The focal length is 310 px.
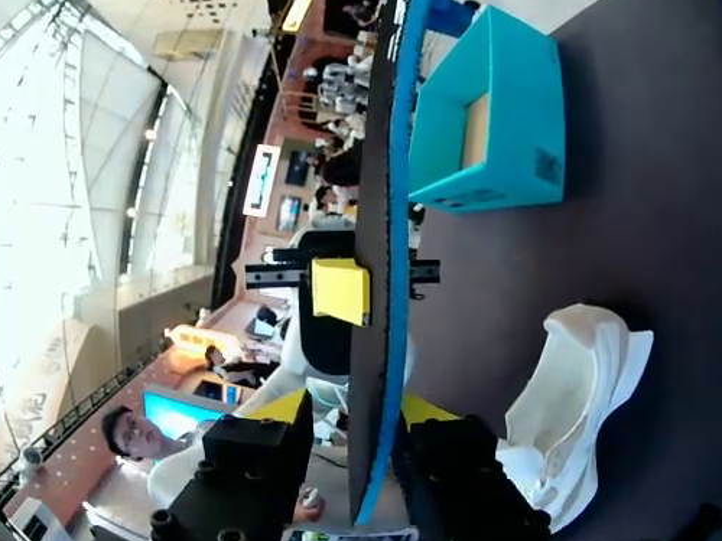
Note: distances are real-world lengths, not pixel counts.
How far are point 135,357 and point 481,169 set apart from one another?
6.581 meters

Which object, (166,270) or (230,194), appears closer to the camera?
(166,270)

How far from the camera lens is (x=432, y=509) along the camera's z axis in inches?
2.18

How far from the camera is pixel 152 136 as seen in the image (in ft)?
15.036

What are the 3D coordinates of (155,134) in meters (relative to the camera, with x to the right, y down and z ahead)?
(-4.060, -2.758, 4.604)

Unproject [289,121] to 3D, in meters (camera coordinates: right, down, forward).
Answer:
(-1.751, -3.727, 6.812)

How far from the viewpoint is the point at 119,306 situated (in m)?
4.405

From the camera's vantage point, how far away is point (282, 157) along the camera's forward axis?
273.19 inches

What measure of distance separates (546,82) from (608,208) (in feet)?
0.703

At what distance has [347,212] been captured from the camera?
107.92 inches

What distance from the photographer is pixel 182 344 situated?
15.039 ft

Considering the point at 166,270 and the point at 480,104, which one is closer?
the point at 480,104

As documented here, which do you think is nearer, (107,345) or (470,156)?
(470,156)

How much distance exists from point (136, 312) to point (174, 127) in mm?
3897

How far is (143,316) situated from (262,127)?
17.234ft

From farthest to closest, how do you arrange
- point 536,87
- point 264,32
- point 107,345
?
point 264,32 > point 107,345 > point 536,87

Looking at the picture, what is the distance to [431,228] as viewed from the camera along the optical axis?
0.865 metres

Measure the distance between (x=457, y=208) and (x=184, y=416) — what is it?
148.2cm

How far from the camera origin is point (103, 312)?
3.963 metres

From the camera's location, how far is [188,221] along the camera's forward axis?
6.267 metres

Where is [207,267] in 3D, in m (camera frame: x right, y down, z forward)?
(-3.901, -0.095, 7.047)

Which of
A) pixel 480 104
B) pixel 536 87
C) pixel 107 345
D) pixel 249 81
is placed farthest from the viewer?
pixel 249 81

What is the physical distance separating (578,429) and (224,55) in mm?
7730
